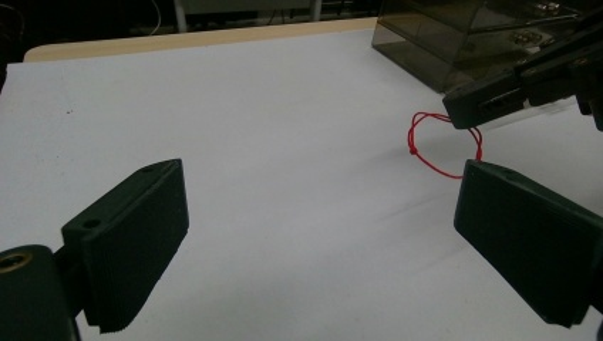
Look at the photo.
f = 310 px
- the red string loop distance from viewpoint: 31.1 cm.
